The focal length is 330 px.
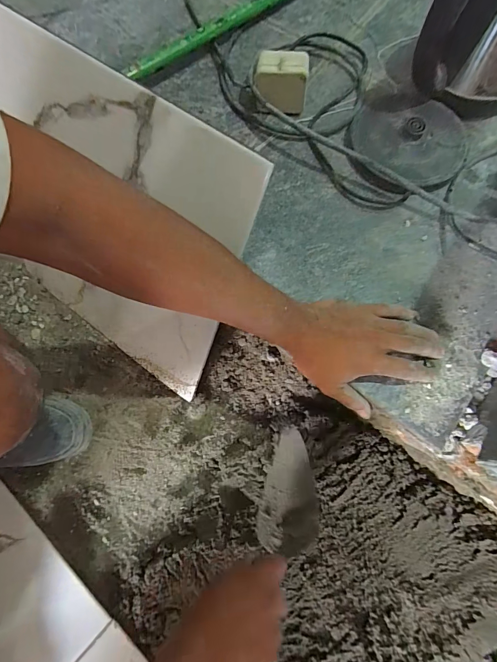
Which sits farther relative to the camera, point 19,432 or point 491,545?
point 491,545

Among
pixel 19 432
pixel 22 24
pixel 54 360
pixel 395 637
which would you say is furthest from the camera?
pixel 54 360

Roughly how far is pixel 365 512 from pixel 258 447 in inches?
7.10

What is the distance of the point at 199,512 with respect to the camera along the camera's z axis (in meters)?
0.50

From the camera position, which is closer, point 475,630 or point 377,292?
point 377,292

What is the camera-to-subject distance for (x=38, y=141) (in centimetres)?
18.6

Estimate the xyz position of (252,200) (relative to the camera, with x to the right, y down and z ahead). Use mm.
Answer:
(3, -118, 302)

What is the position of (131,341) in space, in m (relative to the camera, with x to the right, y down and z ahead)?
(-0.197, 0.017, 0.559)

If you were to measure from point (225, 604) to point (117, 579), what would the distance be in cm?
24.8

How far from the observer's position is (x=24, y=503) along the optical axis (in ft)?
1.61

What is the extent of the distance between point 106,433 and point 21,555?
188mm

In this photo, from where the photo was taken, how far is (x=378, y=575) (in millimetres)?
466

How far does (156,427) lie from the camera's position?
21.32 inches

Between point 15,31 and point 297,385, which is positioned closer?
point 15,31

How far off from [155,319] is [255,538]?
1.137 ft

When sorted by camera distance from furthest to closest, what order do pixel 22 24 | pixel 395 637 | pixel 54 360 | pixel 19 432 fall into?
pixel 54 360 → pixel 395 637 → pixel 22 24 → pixel 19 432

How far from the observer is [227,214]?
1.041 feet

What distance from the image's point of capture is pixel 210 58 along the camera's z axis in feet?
1.60

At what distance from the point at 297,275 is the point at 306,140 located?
0.20m

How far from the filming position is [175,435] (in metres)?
0.54

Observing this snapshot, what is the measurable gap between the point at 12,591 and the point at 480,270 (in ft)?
2.44

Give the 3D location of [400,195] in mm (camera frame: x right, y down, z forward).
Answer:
(194, -172, 423)

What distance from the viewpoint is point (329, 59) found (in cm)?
49.5
